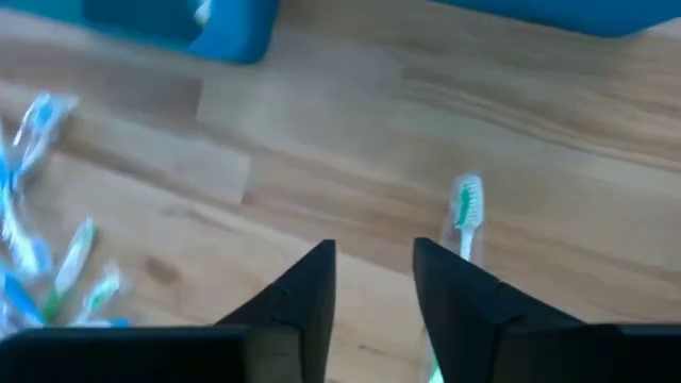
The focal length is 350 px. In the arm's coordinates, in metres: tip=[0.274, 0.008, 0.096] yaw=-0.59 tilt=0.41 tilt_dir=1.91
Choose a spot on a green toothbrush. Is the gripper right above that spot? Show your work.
Green toothbrush: at (465, 214)
Spot straight below the gripper: (422, 203)
Gap right in the picture ~ 0.024 m
Gap up in the picture ~ -0.005 m
Picture right, in the arm's axes = (cos(yaw), sin(yaw)) = (cos(-0.59), sin(-0.59)) = (0.831, -0.556)
Picture up, in the arm's axes = (-sin(yaw), cos(yaw)) = (0.556, 0.831)
Move = gap right * picture right + gap up * picture up = 0.024 * (0.831, -0.556) + (-0.005) * (0.556, 0.831) = (0.017, -0.017) m
New position = tip + move = (0.274, 0.008) + (0.017, -0.017) = (0.291, -0.009) m
Length of the move = sqrt(0.017**2 + (-0.017)**2) = 0.024 m
Lined up (within 0.02 m)? 0.024 >= 0.02, so no
